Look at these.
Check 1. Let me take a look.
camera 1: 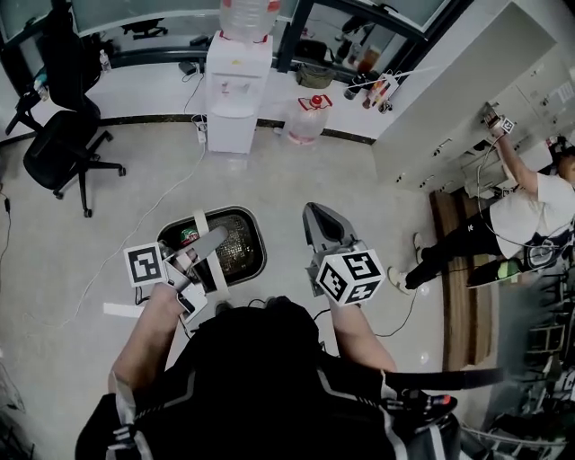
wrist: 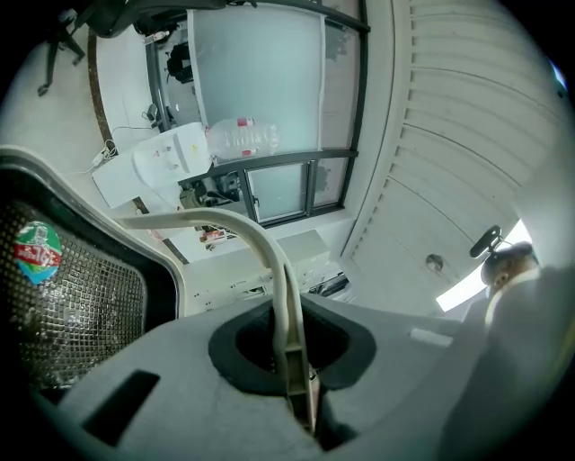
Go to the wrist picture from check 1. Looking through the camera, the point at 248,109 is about 3.2 feet away.
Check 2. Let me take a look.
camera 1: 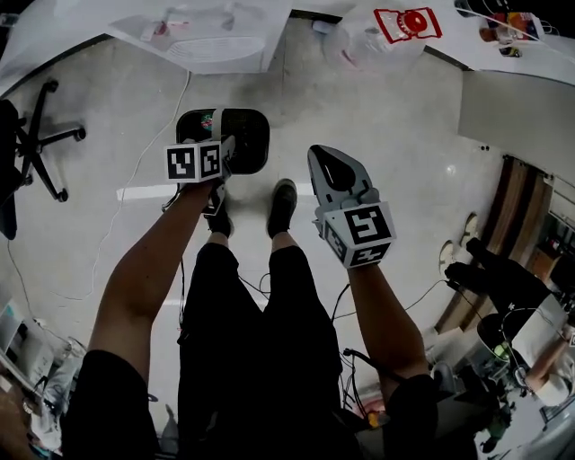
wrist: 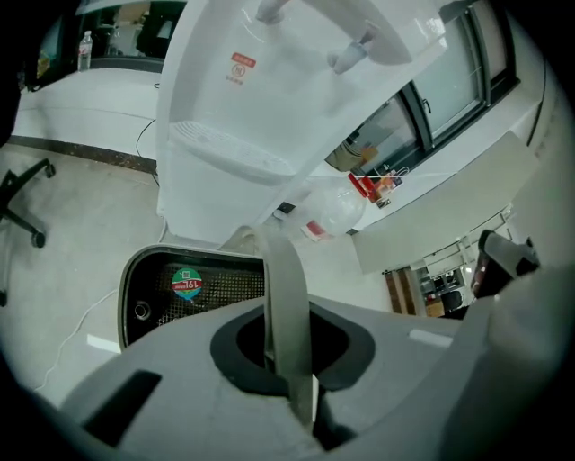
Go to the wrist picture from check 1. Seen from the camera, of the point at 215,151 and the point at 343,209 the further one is the point at 343,209.
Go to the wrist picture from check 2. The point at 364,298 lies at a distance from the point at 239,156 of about 4.2 feet.
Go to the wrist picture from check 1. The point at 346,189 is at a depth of 6.6 feet.
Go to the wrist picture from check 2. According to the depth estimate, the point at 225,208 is 1.1 feet from the camera.
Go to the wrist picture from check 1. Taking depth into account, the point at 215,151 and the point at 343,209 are 6.8 feet apart.
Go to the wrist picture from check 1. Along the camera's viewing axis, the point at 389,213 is 5.6 feet out.
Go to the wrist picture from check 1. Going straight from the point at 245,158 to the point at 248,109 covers 1.6 feet.
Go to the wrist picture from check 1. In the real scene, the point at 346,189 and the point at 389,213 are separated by 2.5 feet, point to point.
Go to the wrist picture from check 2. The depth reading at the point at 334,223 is 1.9 feet.
